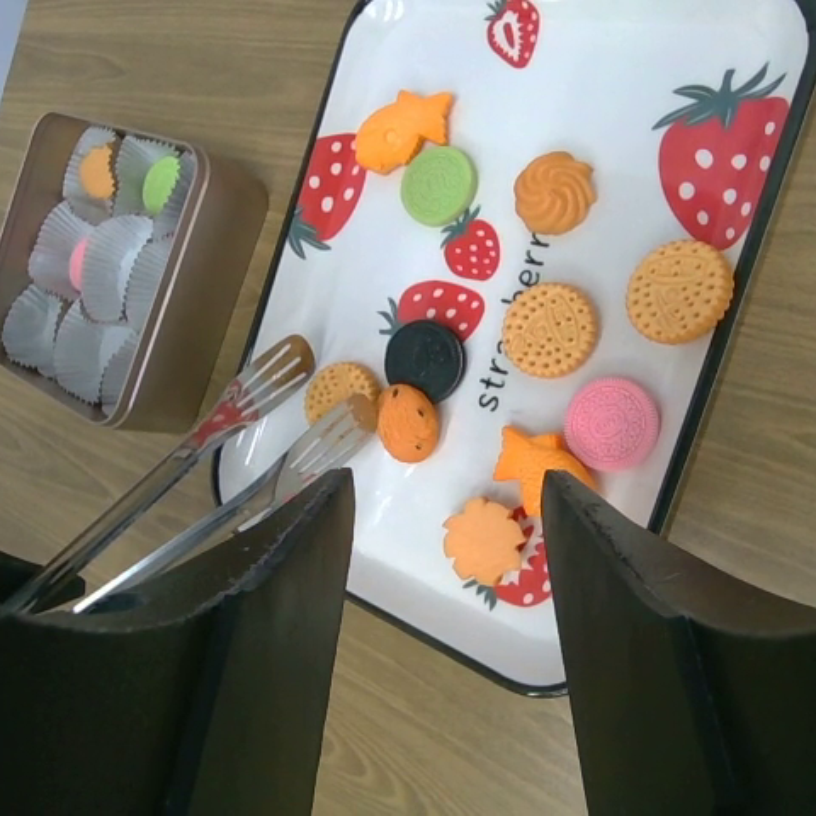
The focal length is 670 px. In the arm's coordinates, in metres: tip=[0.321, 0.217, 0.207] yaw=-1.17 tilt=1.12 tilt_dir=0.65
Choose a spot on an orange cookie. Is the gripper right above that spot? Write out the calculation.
Orange cookie: at (682, 288)
Spot straight below the gripper: (625, 506)
Gap right in the picture ≈ 0.035 m
Gap up in the picture ≈ 0.093 m
Picture right, in the arm's axes = (cos(yaw), sin(yaw)) = (cos(-1.17), sin(-1.17)) = (0.390, -0.921)
Picture up, in the arm's axes = (-sin(yaw), cos(yaw)) = (0.921, 0.390)
Move = gap right * picture right + gap up * picture up = 0.035 * (0.390, -0.921) + 0.093 * (0.921, 0.390) = (0.099, 0.004) m
Target = tip + move = (0.321, 0.217) + (0.099, 0.004) = (0.420, 0.221) m
Length of the move = sqrt(0.099^2 + 0.004^2) = 0.099 m
Lined up (within 0.02 m)? 0.099 >= 0.02, so no
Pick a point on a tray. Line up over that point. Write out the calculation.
Tray: at (595, 77)
Spot straight below the gripper: (625, 506)
Gap right in the picture ≈ 0.000 m
Gap up in the picture ≈ 0.214 m
Picture right, in the arm's axes = (cos(yaw), sin(yaw)) = (cos(-1.17), sin(-1.17)) = (0.390, -0.921)
Picture up, in the arm's axes = (-sin(yaw), cos(yaw)) = (0.921, 0.390)
Move = gap right * picture right + gap up * picture up = 0.000 * (0.390, -0.921) + 0.214 * (0.921, 0.390) = (0.197, 0.083) m
Target = tip + move = (0.321, 0.217) + (0.197, 0.083) = (0.518, 0.300) m
Length of the move = sqrt(0.197^2 + 0.083^2) = 0.214 m
Lined up before moving (within 0.02 m)? 0.214 >= 0.02, so no
